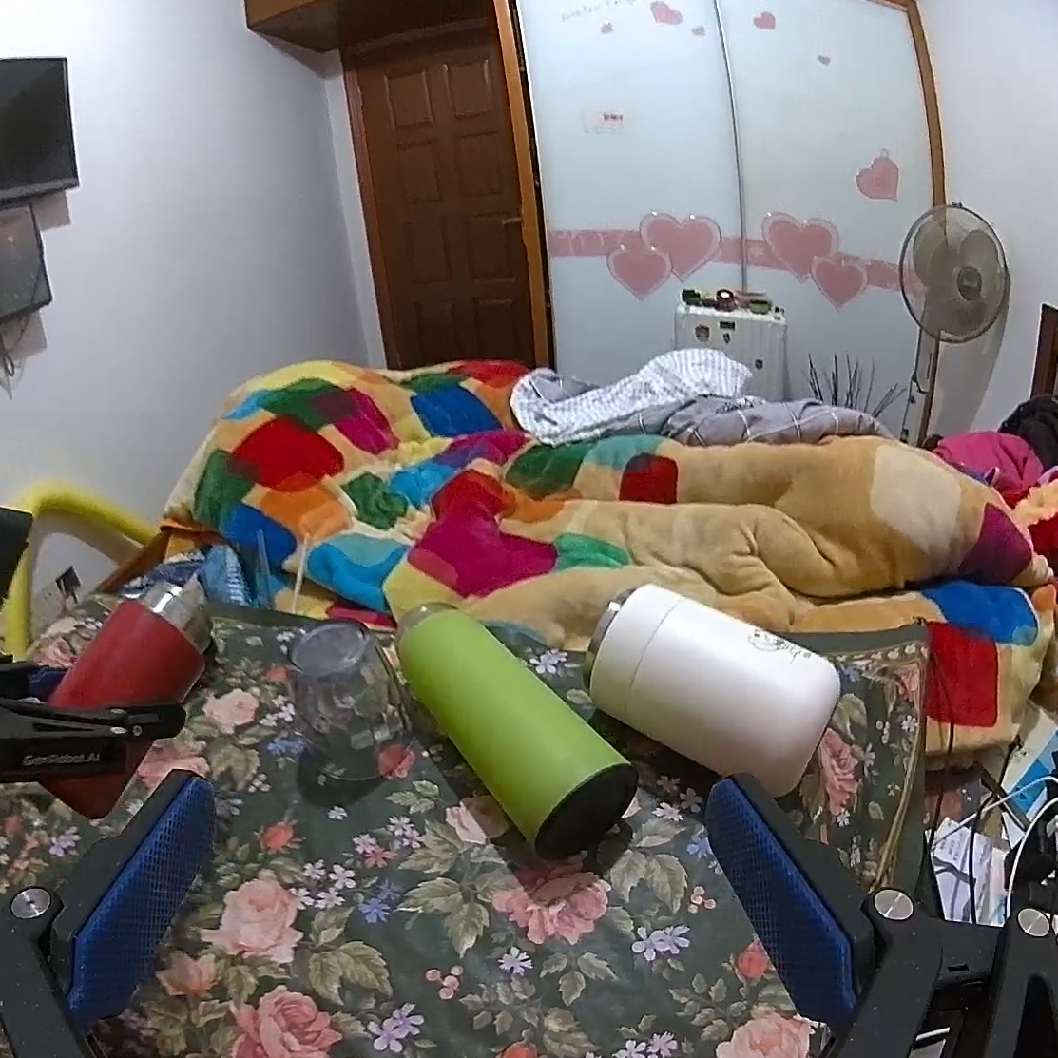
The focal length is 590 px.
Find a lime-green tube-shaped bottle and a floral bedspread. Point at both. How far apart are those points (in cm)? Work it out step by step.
Lime-green tube-shaped bottle: pixel (560, 781), depth ~ 26.6 cm
Floral bedspread: pixel (417, 1017), depth ~ 23.6 cm
Gap in the image plane ~ 13.4 cm
Depth gap = 26.6 - 23.6 = 3.0 cm
Straight-line distance = sqrt(gap in the image plane**2 + depth gap**2) = sqrt(13.4**2 + 3.0**2) = 13.7 cm
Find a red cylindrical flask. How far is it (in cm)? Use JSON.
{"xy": [143, 657], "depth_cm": 25.2}
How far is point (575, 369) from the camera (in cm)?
203.1
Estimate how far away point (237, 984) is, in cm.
25.4
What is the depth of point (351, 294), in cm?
259.2
